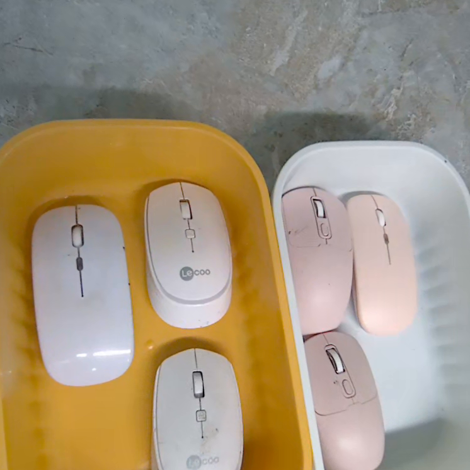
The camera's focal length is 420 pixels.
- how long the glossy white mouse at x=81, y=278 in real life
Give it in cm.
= 11.2
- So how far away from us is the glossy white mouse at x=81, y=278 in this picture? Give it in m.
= 0.272
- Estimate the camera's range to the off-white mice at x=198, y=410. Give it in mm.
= 280
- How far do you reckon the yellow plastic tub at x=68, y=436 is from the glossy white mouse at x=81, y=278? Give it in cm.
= 9.5
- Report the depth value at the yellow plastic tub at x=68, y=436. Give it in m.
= 0.273
